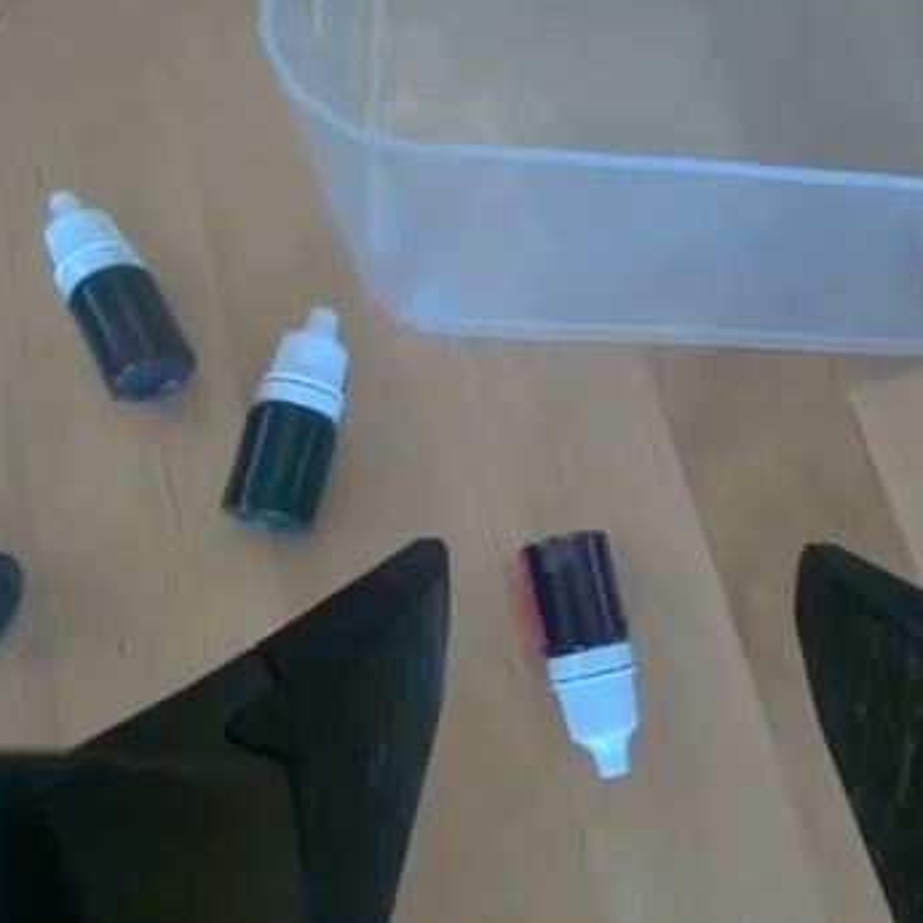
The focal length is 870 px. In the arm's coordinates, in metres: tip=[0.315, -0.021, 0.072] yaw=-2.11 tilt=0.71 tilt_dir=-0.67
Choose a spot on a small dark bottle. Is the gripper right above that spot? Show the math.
Small dark bottle: at (579, 638)
Where the gripper would land: (556, 665)
Error right in the image: about 0.005 m
Error up in the image: about 0.005 m
Image right, in the arm's axes = (cos(yaw), sin(yaw)) = (cos(-2.11), sin(-2.11)) = (-0.513, -0.858)
Image up, in the arm's axes = (-sin(yaw), cos(yaw)) = (0.858, -0.513)
Move = error right * image right + error up * image up = 0.005 * (-0.513, -0.858) + 0.005 * (0.858, -0.513) = (0.002, -0.007) m
Target = tip + move = (0.315, -0.021) + (0.002, -0.007) = (0.317, -0.028) m
Distance to move = sqrt(0.002^2 + (-0.007)^2) = 0.007 m
Lined up (within 0.02 m)? 0.007 < 0.02, so yes
